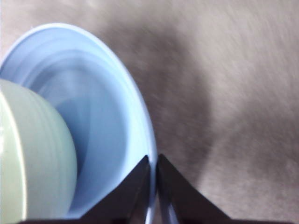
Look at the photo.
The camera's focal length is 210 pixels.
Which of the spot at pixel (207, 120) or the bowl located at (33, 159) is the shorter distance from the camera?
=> The bowl located at (33, 159)
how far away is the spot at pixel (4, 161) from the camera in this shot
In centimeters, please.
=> 13.4 centimeters
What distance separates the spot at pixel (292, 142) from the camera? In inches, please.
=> 4.7 inches
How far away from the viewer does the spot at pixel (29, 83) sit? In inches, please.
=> 7.3 inches
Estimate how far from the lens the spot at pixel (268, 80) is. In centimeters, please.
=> 12.9 centimeters
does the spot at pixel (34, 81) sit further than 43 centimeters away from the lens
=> No
